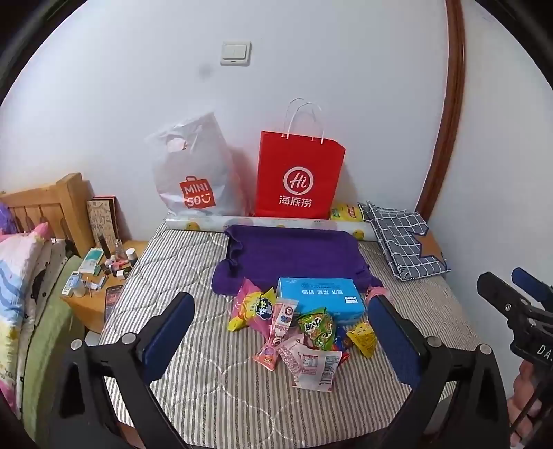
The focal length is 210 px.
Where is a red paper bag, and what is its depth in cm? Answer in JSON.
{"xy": [298, 169], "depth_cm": 56.5}
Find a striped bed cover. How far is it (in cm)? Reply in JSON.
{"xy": [219, 398], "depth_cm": 23.8}
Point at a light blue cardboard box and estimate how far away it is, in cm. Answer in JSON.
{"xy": [338, 295], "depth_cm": 37.3}
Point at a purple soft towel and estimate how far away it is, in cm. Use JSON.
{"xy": [262, 255], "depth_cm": 53.4}
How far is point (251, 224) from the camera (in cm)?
58.1
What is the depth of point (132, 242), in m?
0.761
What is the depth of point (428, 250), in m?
0.594
